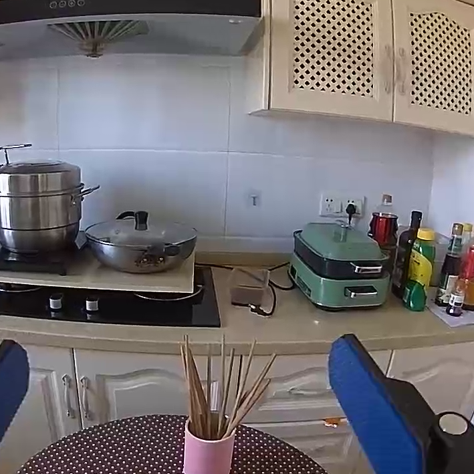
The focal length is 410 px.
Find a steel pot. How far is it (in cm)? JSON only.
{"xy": [129, 243], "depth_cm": 106.6}
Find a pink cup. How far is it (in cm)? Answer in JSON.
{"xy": [207, 460], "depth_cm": 58.0}
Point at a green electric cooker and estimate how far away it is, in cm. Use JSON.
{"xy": [341, 270], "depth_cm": 103.0}
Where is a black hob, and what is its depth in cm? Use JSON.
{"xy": [17, 300], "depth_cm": 108.9}
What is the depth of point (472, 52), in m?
0.979
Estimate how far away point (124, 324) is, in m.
0.997
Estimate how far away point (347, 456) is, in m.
1.018
